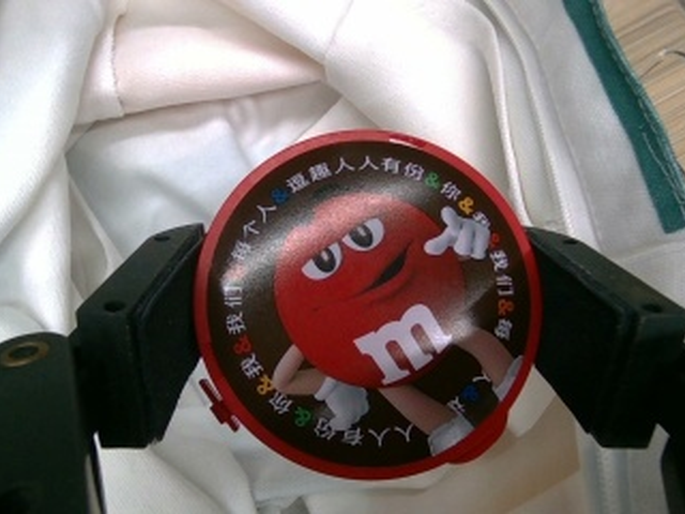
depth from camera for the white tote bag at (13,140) 15.8 centimeters
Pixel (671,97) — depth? 23.2 centimeters
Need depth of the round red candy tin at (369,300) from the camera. 8.1 centimeters
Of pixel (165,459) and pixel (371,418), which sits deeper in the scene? pixel (165,459)
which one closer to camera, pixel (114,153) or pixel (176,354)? pixel (176,354)
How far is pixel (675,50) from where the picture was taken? 23.7 centimeters
